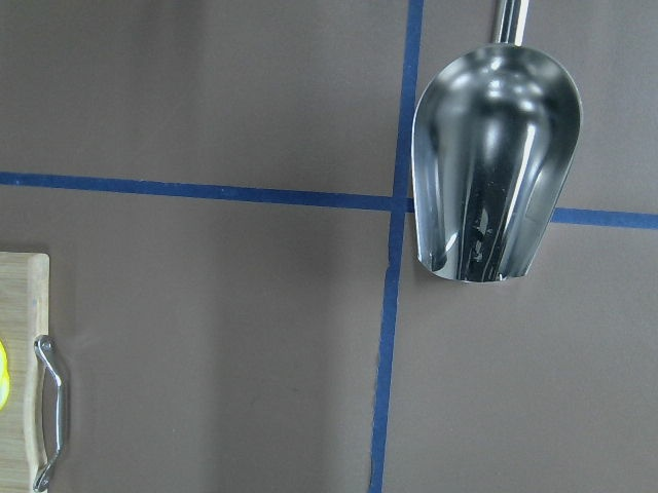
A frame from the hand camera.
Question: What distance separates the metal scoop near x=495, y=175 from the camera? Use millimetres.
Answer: It's about 294 mm away.

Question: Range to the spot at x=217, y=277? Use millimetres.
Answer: Its depth is about 348 mm.

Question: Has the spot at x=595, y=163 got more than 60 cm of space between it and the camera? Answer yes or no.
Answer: no

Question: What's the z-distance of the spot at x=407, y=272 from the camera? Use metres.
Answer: About 0.33 m from the camera.

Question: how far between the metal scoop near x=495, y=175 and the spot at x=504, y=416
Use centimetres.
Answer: I get 17 cm.

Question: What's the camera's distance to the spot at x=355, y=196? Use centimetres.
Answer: It's roughly 33 cm from the lens.

